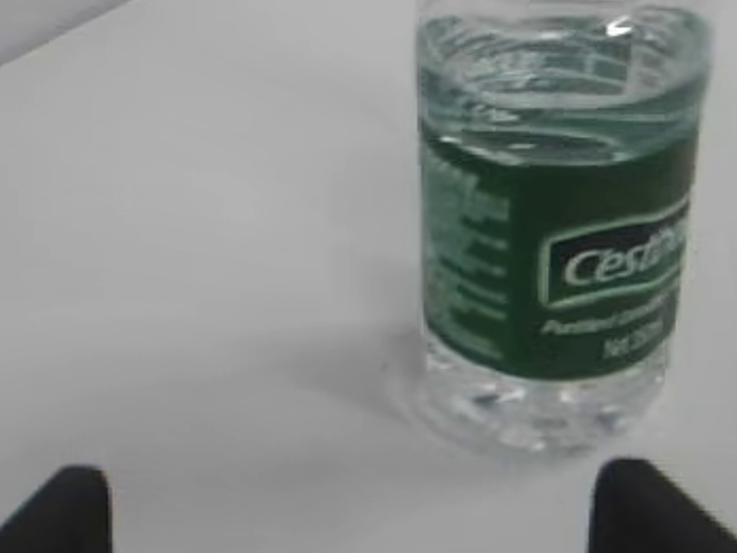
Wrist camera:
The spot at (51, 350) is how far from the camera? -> 27.2 cm.
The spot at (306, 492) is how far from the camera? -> 22.8 cm.
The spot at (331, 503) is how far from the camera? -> 22.6 cm.
